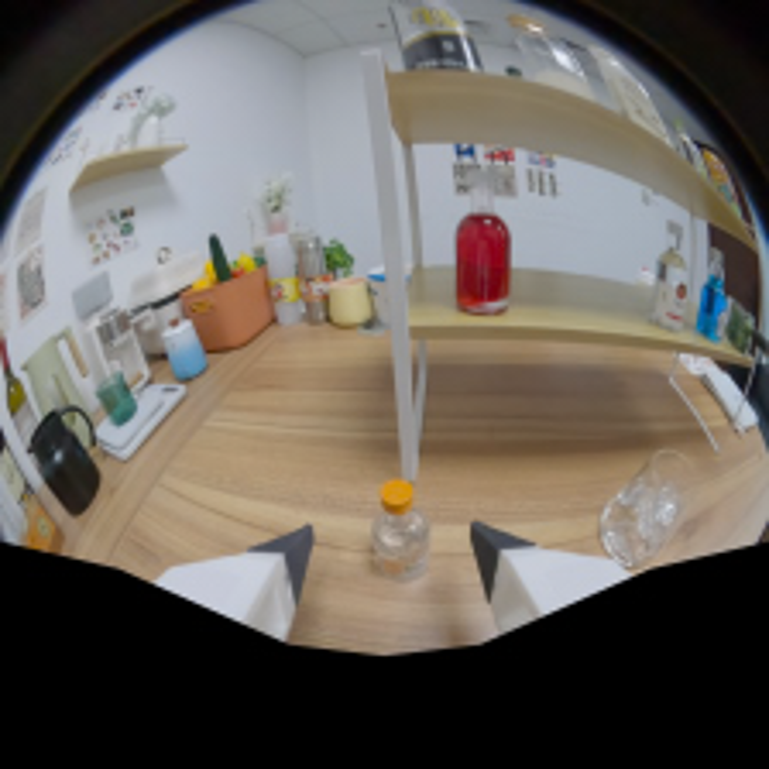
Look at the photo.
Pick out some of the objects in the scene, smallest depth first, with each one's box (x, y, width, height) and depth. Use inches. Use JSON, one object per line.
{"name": "clear bottle with orange cap", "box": [371, 481, 58, 99], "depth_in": 6.4}
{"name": "red liquid bottle", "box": [457, 172, 55, 144], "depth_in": 6.5}
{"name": "orange storage basket", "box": [182, 268, 93, 82], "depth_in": 21.7}
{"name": "cream ceramic canister", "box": [330, 278, 44, 48], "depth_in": 23.2}

